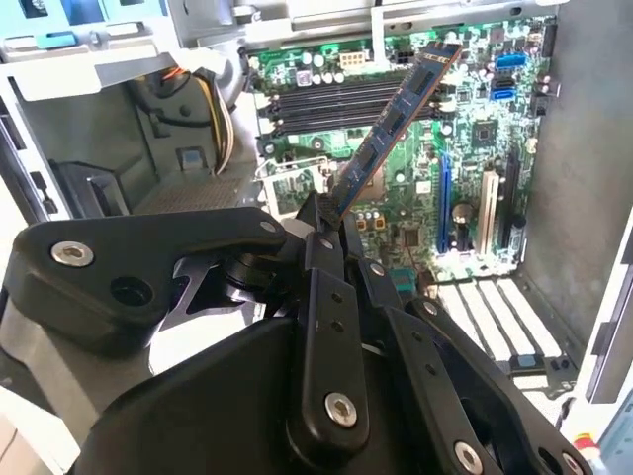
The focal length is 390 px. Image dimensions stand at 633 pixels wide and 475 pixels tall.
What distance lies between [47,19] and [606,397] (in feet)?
1.323

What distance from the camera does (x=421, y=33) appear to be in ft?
1.002

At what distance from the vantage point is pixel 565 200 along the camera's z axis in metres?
0.321

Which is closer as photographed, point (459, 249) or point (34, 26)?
point (34, 26)

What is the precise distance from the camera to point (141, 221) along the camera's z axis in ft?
0.283

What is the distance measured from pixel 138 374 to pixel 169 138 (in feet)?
1.090

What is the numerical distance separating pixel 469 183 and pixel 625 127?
0.133 meters

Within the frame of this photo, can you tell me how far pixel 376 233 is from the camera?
39.4 centimetres

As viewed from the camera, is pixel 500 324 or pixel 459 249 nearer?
pixel 500 324

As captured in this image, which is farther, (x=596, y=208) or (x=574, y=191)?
(x=574, y=191)

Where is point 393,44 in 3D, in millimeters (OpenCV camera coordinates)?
(62, -153, 309)

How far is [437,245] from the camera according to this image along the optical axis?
1.306 ft

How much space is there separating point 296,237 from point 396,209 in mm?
268

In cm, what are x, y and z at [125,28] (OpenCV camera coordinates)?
(-8.6, -9.5, 17.6)

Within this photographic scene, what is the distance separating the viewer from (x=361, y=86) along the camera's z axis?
0.320 metres

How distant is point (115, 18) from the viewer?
0.169m

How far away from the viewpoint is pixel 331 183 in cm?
36.7
